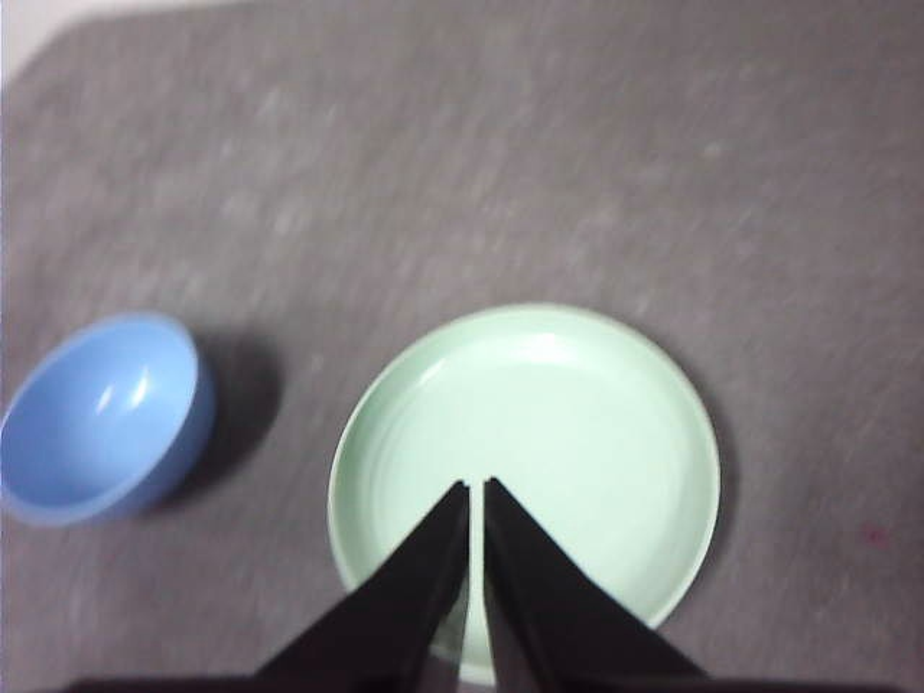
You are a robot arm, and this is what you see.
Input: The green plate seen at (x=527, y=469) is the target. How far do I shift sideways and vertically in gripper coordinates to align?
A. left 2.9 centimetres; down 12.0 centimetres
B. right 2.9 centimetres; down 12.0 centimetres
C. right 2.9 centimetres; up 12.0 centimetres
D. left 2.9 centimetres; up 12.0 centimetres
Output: B. right 2.9 centimetres; down 12.0 centimetres
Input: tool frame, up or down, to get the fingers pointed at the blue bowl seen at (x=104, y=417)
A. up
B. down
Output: B. down
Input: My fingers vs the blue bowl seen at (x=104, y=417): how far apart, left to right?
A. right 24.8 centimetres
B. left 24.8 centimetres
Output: B. left 24.8 centimetres
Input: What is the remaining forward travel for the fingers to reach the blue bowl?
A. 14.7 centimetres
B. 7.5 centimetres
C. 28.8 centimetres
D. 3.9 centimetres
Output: C. 28.8 centimetres
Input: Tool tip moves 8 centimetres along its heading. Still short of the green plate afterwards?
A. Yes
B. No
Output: A. Yes
